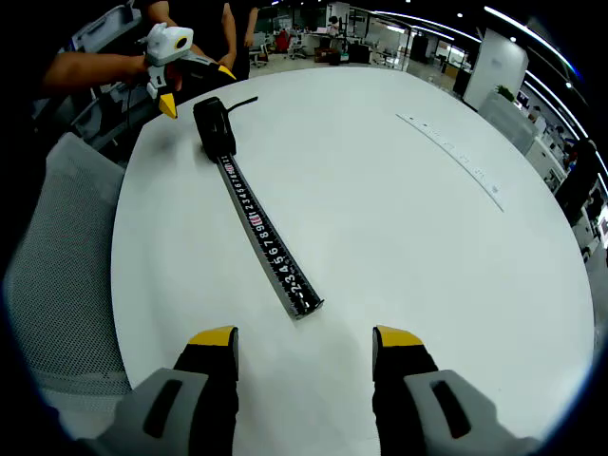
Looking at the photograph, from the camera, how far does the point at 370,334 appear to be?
14.8 cm

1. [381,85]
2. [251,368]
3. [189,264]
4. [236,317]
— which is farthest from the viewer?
[381,85]

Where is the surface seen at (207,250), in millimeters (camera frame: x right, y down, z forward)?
(-102, 15, 187)

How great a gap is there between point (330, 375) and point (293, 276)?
0.089m

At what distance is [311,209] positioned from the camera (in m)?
0.212

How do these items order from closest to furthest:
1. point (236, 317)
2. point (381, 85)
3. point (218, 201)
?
point (236, 317) → point (218, 201) → point (381, 85)

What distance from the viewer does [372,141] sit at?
0.284 m

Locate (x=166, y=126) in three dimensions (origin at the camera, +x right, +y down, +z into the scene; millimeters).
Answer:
(-347, -268, 352)

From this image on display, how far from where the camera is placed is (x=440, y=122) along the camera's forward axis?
1.196ft

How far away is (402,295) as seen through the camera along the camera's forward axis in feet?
0.538

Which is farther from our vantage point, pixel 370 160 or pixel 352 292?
pixel 370 160

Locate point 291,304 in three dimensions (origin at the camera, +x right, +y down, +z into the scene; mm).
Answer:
(-12, 54, 150)

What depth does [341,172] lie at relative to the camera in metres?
0.242

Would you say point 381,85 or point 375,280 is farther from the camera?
point 381,85

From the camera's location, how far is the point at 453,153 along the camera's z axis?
0.291m

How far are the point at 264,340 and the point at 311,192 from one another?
0.161 metres

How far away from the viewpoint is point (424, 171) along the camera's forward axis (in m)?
0.252

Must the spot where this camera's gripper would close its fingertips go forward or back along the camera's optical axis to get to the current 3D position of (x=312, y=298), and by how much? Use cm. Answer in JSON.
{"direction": "forward", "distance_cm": 2.6}

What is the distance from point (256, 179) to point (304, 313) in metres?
0.169

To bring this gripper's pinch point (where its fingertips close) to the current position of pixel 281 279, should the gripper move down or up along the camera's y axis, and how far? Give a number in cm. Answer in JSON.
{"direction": "up", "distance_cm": 2.6}

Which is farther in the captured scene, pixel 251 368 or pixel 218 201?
pixel 218 201

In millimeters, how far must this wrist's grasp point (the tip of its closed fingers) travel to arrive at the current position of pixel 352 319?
46

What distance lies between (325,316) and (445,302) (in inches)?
4.81

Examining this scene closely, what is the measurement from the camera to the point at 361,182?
0.767 feet

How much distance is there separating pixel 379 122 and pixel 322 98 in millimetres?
148

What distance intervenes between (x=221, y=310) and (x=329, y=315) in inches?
3.69

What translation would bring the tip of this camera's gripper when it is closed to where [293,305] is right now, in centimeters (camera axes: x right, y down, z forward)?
(-1.5, -0.8, 2.3)
